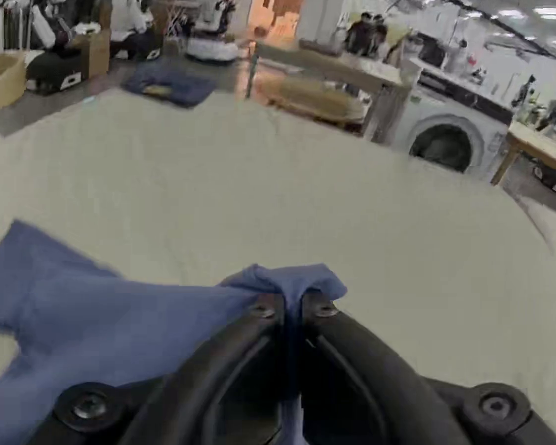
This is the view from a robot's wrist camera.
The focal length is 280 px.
Q1. Which is at less depth: the spot at (40, 151) or the spot at (522, 175)?
A1. the spot at (40, 151)

Q2. Say which is more distant from the camera: the spot at (359, 106) or the spot at (42, 215).
A2. the spot at (359, 106)

Q3. Is the spot at (530, 185) nearer the camera than the spot at (135, 5) is? Return a boolean.
A3. false

Q4. Is the spot at (275, 119) at less than 5.6 feet from the camera? Return a boolean.
A4. true

